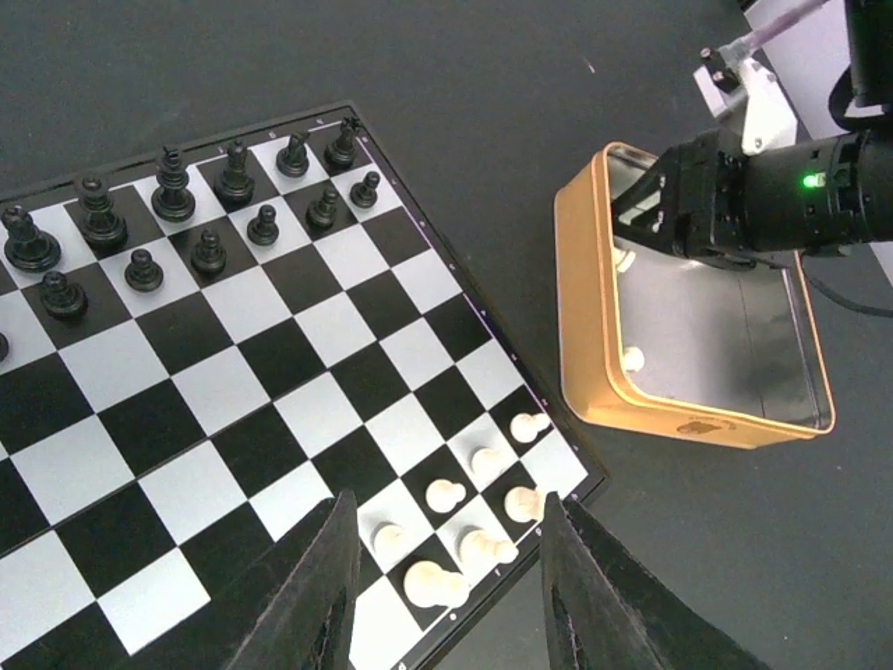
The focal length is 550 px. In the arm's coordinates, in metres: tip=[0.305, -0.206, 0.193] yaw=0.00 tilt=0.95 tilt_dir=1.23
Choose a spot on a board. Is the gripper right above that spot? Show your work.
Board: pixel (177, 422)
Going straight down, the gripper lands at: (288, 559)
Offset right in the image ≈ -0.054 m
Offset up in the image ≈ 0.053 m
Image right, in the arm's axes = (cos(yaw), sin(yaw)) = (cos(0.00), sin(0.00)) = (1.000, 0.000)
Image up, in the arm's axes = (-sin(yaw), cos(yaw)) = (0.000, 1.000)
Move = offset right * image right + offset up * image up = -0.054 * (1.000, 0.000) + 0.053 * (0.000, 1.000) = (-0.054, 0.053) m
New position = tip + move = (0.305, -0.206) + (-0.054, 0.053) = (0.251, -0.153) m
Distance to move = sqrt((-0.054)^2 + 0.053^2) = 0.076 m
Lined up (within 0.02 m)? 0.076 >= 0.02, so no
